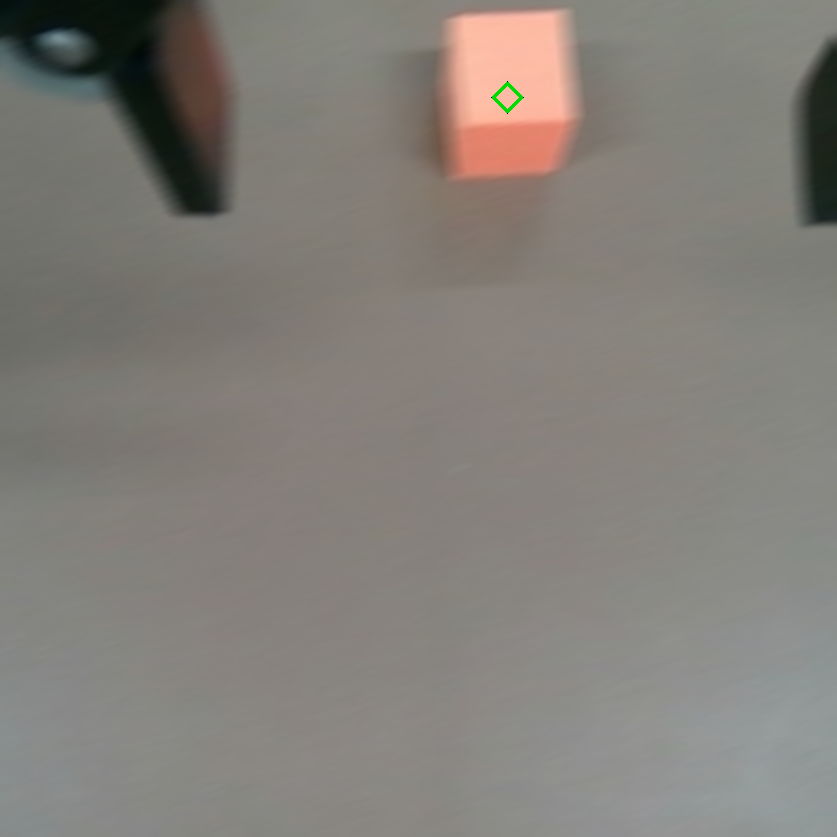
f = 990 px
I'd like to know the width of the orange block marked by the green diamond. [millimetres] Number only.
66
